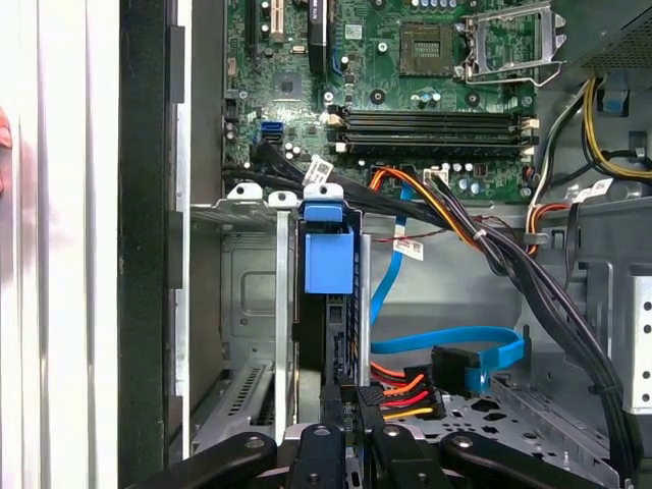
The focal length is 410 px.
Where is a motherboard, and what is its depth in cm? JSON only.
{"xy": [357, 84], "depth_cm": 31.9}
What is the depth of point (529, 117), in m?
0.306
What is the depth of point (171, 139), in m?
0.166
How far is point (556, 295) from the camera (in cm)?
23.6
